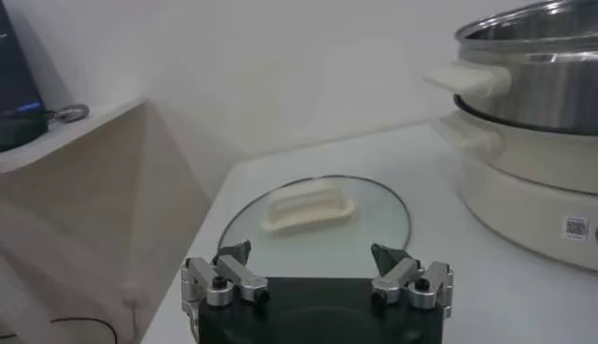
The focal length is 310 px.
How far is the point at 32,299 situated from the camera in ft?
2.923

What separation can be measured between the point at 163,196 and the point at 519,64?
0.778 metres

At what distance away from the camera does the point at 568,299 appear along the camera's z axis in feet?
0.857

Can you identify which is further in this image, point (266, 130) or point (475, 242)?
point (266, 130)

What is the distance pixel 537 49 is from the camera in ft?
0.756

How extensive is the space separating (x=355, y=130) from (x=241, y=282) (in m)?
0.579

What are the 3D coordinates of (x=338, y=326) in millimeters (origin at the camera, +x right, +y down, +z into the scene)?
(16, 62, 128)

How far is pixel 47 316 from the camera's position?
0.919 m

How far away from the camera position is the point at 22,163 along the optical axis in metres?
0.413

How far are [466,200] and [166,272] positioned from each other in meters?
0.847

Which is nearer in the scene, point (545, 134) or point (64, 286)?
point (545, 134)

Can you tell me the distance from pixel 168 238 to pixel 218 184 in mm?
241

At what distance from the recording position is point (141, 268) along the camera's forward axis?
3.013 ft

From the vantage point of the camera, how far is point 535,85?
9.45 inches

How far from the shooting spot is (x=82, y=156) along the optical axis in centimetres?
75.8

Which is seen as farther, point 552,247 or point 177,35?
point 177,35

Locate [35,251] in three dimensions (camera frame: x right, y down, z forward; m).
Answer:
(-0.792, 0.224, 0.915)
